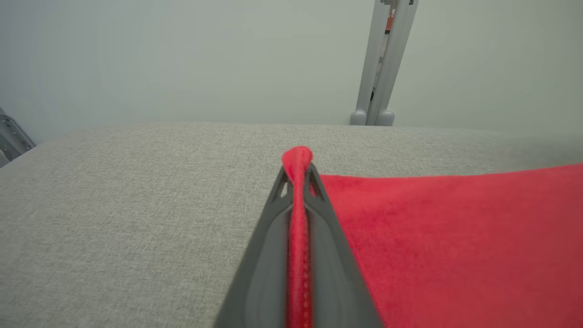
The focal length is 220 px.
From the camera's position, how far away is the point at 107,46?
45.9 cm

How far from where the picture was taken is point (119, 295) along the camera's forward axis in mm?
123

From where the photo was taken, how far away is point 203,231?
0.508ft

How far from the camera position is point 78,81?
0.511 metres

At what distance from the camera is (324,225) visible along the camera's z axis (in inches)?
2.78

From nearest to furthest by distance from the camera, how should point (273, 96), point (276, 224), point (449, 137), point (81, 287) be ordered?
1. point (276, 224)
2. point (81, 287)
3. point (449, 137)
4. point (273, 96)

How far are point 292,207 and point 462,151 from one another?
232 millimetres

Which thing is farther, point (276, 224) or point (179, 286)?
point (179, 286)

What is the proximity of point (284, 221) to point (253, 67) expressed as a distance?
1.545ft

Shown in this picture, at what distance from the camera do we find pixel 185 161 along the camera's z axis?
0.711 ft

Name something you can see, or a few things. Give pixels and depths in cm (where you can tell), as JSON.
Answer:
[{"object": "red hem", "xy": [298, 227]}, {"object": "grey metal post", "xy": [387, 60], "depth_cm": 47.5}]

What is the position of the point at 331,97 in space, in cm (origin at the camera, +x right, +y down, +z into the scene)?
(9.3, -13.7, 53.0)

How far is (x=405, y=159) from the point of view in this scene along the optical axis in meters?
0.215

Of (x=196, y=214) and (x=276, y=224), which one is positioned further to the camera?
(x=196, y=214)

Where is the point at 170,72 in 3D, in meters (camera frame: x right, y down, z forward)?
(-0.278, -0.187, 0.495)

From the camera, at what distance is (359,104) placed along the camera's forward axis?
21.23 inches

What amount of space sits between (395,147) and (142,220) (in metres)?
0.240

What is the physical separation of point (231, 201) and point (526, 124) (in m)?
0.771
